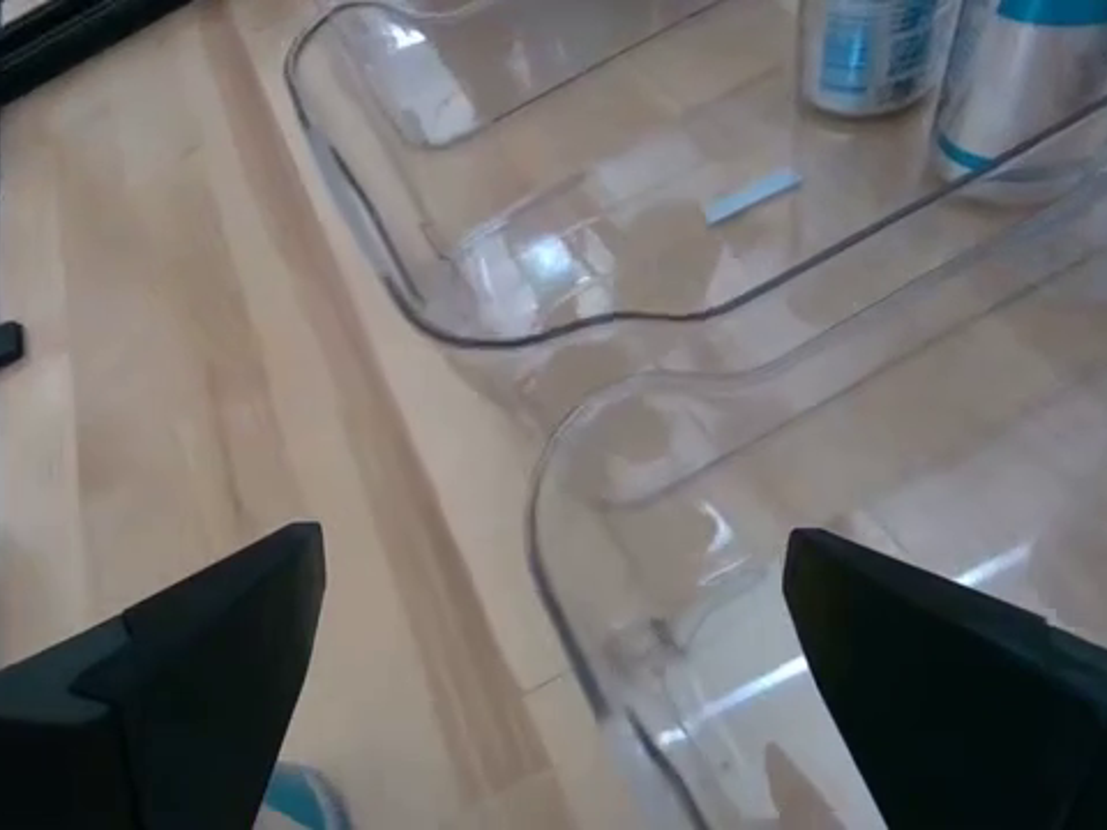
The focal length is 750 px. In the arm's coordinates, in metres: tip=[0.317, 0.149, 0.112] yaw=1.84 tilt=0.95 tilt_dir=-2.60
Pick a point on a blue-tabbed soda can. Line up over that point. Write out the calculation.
Blue-tabbed soda can: pixel (877, 42)
Where the gripper would land: (684, 694)
Error right in the image ≈ 0.098 m
Error up in the image ≈ 0.204 m
Image right, in the arm's axes = (cos(yaw), sin(yaw)) = (cos(1.84), sin(1.84)) = (-0.266, 0.964)
Image up, in the arm's axes = (-sin(yaw), cos(yaw)) = (-0.964, -0.266)
Move = error right × image right + error up × image up = 0.098 × (-0.266, 0.964) + 0.204 × (-0.964, -0.266) = (-0.223, 0.040) m
New position = tip + move = (0.317, 0.149) + (-0.223, 0.040) = (0.094, 0.189) m
Distance to move = √((-0.223)² + 0.040²) = 0.227 m
Lined up before moving (within 0.02 m)? 0.227 ≥ 0.02, so no
